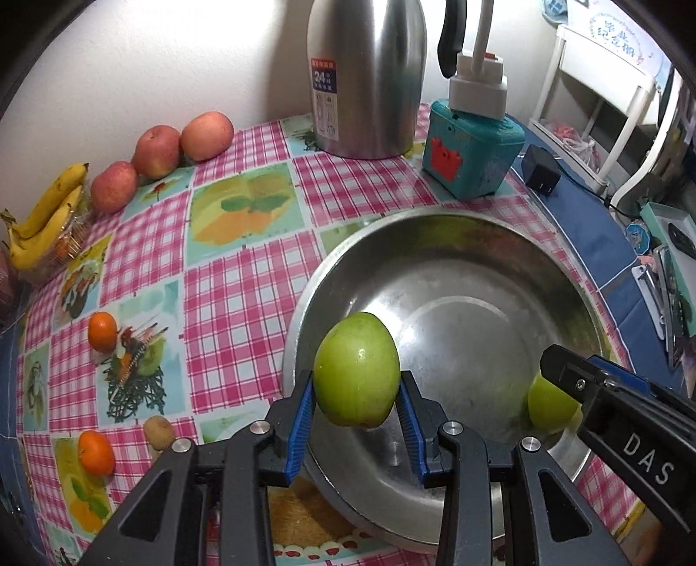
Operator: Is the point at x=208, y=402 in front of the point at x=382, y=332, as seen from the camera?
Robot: no
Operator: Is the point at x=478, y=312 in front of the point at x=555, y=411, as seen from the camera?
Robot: no
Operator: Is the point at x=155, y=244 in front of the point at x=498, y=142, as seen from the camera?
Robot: no
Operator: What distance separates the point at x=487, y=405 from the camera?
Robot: ~159 millimetres
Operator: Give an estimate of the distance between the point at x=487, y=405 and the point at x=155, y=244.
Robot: ~330 millimetres
